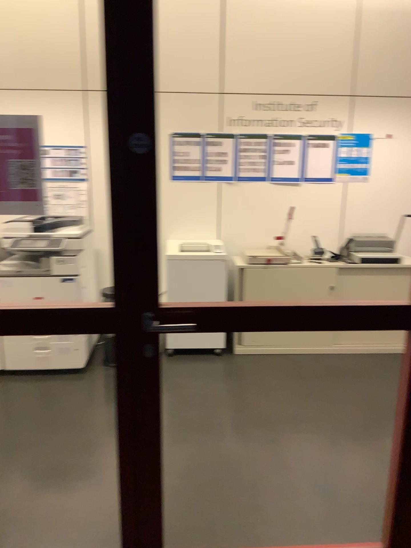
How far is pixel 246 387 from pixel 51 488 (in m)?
1.51

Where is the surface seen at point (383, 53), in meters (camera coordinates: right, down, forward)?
(1.52, -1.83, 3.87)

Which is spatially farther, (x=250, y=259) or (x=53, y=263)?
(x=250, y=259)

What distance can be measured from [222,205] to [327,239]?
1.03 meters

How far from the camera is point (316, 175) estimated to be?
13.3 feet

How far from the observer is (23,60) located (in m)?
3.68

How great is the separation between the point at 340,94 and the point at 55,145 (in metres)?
2.46

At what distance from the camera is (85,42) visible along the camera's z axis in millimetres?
3646

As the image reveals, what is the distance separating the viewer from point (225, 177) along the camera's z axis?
158 inches

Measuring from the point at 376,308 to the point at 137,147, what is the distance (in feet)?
3.11

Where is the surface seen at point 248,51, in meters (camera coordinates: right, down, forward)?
(0.37, -1.81, 3.80)

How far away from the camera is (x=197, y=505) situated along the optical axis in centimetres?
212

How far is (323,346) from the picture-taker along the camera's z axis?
3.89 metres

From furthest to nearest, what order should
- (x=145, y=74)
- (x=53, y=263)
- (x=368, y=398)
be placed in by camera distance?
(x=53, y=263), (x=368, y=398), (x=145, y=74)

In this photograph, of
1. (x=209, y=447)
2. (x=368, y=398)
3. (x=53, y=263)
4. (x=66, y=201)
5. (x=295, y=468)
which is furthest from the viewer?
(x=66, y=201)

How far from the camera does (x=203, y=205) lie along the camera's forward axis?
4.05m

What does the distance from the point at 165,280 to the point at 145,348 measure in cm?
220

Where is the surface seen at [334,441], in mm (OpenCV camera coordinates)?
(742, 994, 2605)

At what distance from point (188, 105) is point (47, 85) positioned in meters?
1.16

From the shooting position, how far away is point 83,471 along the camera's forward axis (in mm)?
2330

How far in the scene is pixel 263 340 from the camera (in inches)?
151

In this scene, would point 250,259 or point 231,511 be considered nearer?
point 231,511

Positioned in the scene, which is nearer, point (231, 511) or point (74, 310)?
point (74, 310)
